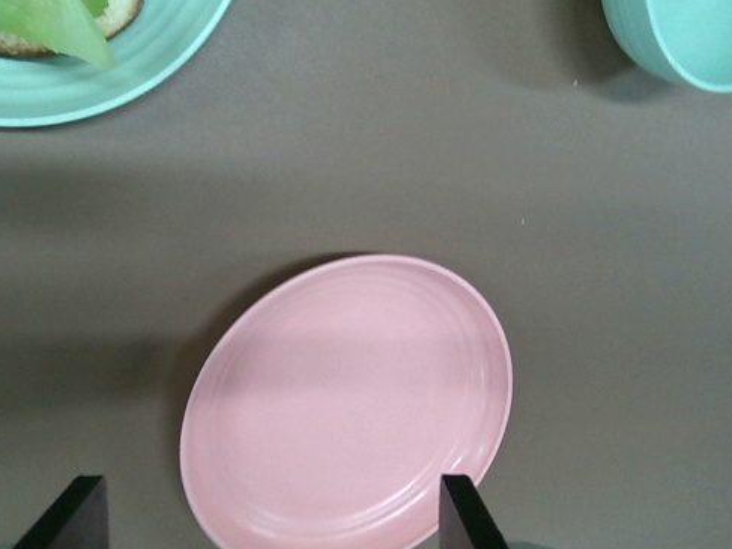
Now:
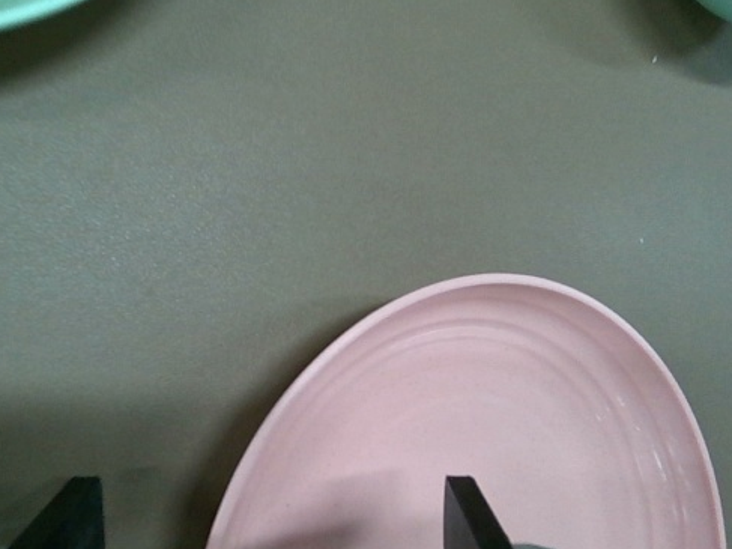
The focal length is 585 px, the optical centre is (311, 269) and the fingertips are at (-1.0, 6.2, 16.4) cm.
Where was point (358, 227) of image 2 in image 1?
[314, 208]
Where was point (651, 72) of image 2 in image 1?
[569, 94]
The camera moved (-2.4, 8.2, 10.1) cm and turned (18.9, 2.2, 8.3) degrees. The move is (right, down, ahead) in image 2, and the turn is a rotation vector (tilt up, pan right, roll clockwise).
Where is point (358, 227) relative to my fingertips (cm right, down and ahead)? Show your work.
In image 1: (314, 208)
Lens distortion: small
Without the rotation = (314, 208) rotated by (-18.9, -2.2, -8.3) degrees = (296, 405)
Parallax in y = 405 - 227 = 178 px
Pixels from centre = 405 - 269 = 136 px
Depth = (focal length * move down - pixels from centre * move ahead) / parallax = (585 * 8.2 - 136 * 10.1) / 178 = (4797 - 1373.6) / 178 = 3423.4 / 178 = 19.2 cm
Right of the camera = (x - centre x) * depth / focal length = (358 - 311) * 19.2 / 585 = 1.5 cm
Down from the camera = (y - centre y) * depth / focal length = (227 - 269) * 19.2 / 585 = -1.4 cm
Offset = (right, down, depth) - fingertips = (1.5, -1.4, 19.2) - (-1.0, 6.2, 16.4) = (2.5, -7.6, 2.8) cm
Between the fingers? no
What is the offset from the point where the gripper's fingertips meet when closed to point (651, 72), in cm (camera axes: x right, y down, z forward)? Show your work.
In image 1: (569, 94)
Lens distortion: small
Without the rotation = (569, 94) rotated by (-18.9, -2.2, -8.3) degrees = (518, 261)
Parallax in y = 261 - 72 = 189 px
Pixels from centre = 261 - 269 = -8 px
Depth = (focal length * move down - pixels from centre * move ahead) / parallax = (585 * 8.2 - (-8) * 10.1) / 189 = (4797 - (-80.8)) / 189 = 4877.8 / 189 = 25.8 cm
Right of the camera ≈ 15.2 cm
Down from the camera ≈ -8.8 cm
Offset = (right, down, depth) - fingertips = (15.2, -8.8, 25.8) - (-1.0, 6.2, 16.4) = (16.2, -15.0, 9.4) cm
Between the fingers? no
